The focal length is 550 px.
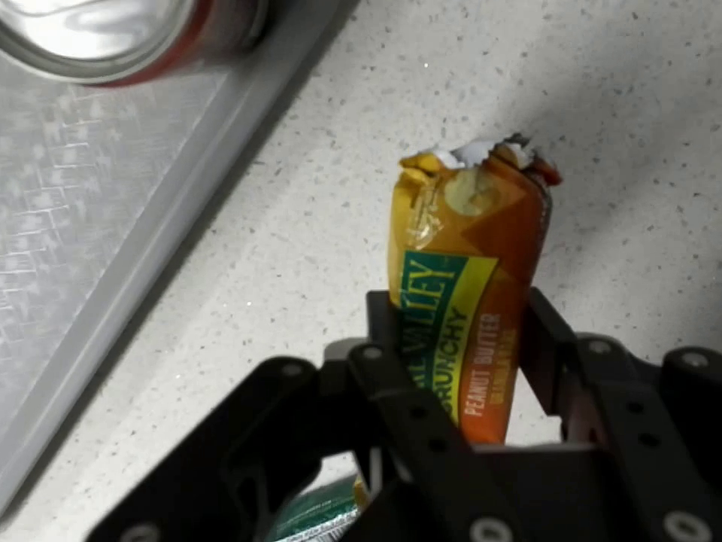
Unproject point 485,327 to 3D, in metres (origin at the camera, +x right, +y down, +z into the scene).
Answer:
(0.034, 0.015, 0.150)

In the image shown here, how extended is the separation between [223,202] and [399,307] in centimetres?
11.7

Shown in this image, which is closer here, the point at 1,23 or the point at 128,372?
the point at 1,23

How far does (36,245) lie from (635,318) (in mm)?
275

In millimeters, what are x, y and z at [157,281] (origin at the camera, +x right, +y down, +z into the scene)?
(-93, 5, 249)

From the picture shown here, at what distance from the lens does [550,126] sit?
228 millimetres

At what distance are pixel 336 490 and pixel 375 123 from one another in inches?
7.31

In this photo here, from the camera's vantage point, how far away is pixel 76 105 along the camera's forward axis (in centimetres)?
21.6

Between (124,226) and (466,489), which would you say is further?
(124,226)

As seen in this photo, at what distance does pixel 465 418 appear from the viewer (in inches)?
6.33

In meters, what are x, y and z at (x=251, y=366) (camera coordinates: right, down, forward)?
(-0.053, 0.046, 0.267)

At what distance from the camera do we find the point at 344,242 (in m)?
0.245

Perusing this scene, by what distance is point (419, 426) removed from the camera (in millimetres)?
93

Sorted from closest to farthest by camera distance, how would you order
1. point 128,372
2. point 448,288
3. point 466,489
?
point 466,489 < point 448,288 < point 128,372

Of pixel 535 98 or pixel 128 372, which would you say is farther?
pixel 128 372

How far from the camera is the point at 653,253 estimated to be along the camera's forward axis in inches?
9.84

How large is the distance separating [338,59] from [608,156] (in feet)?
0.394

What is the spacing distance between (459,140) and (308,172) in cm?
6.5

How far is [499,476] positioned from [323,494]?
0.716ft

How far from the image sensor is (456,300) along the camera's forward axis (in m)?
0.147

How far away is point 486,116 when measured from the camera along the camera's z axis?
0.226 m

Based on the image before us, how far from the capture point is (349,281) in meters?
0.252

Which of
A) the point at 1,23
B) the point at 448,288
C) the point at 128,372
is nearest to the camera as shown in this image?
the point at 1,23
